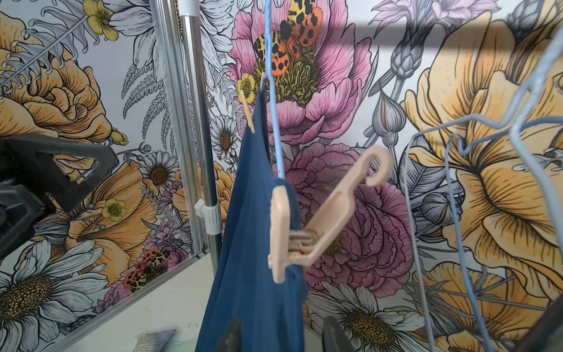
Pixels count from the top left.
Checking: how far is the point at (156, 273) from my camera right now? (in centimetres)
Around 77.4 centimetres.
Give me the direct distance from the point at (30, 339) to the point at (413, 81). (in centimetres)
Looks like 96.9 centimetres.
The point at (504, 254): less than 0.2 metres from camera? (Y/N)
N
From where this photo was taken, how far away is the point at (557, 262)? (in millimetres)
It's 280 millimetres away.
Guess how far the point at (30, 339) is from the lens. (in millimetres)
Looks like 549 millimetres.
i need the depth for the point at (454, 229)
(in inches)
Approximately 13.6 inches.
